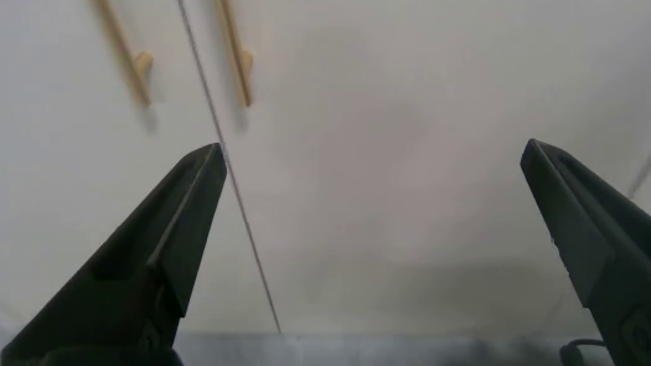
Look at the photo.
| real distance the surface at column 366, row 232 to the surface at column 449, row 254 | 0.105 meters. |
| Euclidean distance the surface at column 509, row 40 to the surface at column 373, row 200 | 0.183 meters. |
| greater camera distance (the surface at column 261, row 284, the surface at column 366, row 232) | The surface at column 261, row 284. |
| the surface at column 377, row 204 observed depth | 0.387 meters. |
| the surface at column 449, row 254 camera range | 0.451 meters. |
| the surface at column 373, row 200 camera range | 0.382 meters. |
